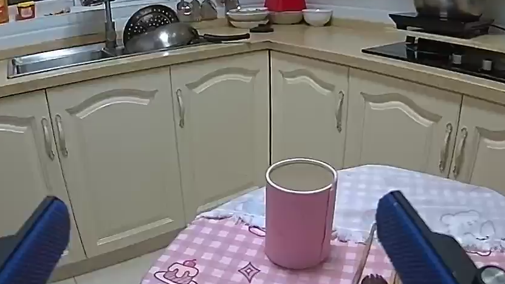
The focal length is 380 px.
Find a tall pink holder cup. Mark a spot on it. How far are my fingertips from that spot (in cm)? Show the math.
Where the fingertips would meet: at (221, 189), depth ≈ 13.1 cm
Tall pink holder cup: at (307, 238), depth ≈ 38.8 cm
Ahead = object depth − fingertip depth = 38.8 − 13.1 = 25.7 cm
Right of the fingertips ≈ 9.6 cm
Down from the fingertips ≈ 12.8 cm
Total distance = √(ahead² + right² + down²) = √(25.7² + 9.6² + 12.8²) = 30.3 cm
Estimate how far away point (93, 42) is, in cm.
166.8
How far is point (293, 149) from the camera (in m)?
1.49
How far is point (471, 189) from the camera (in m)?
0.50
